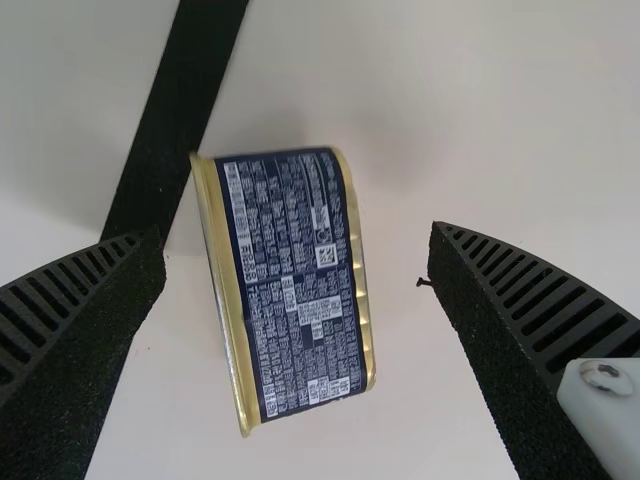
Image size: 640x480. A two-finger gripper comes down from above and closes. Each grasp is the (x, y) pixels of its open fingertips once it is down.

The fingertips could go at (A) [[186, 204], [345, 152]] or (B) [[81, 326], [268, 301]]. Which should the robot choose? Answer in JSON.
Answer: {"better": "A", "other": "finger_hits_object"}

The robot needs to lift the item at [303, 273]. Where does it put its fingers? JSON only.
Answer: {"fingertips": [[190, 288], [372, 254]]}

